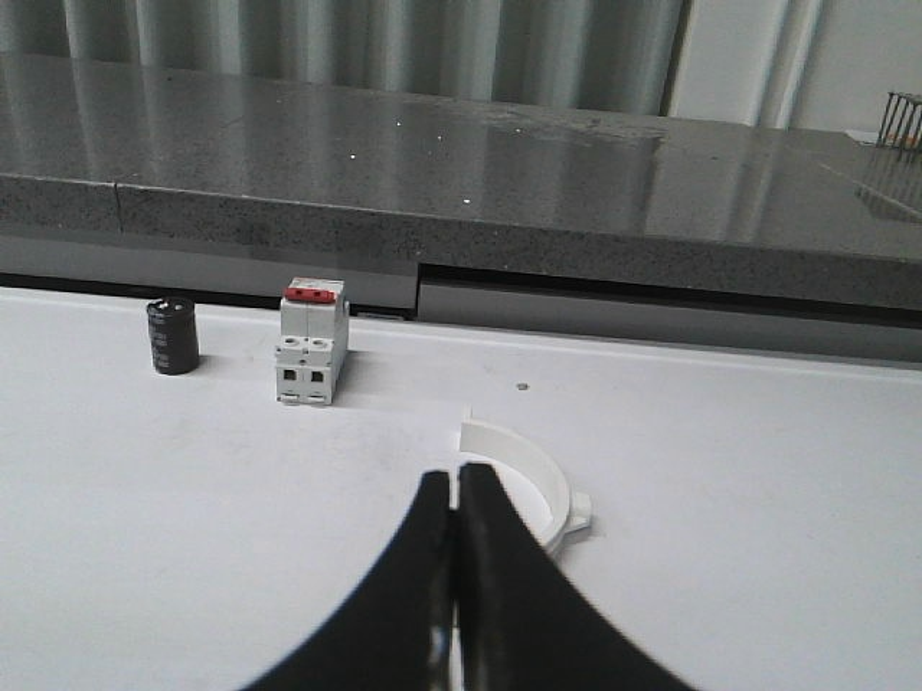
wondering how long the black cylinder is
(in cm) 5.3 cm.
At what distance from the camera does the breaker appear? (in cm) 45.4 cm.
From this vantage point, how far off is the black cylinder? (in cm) 46.4 cm.
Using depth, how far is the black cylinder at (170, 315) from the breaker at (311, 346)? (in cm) 9.6 cm.
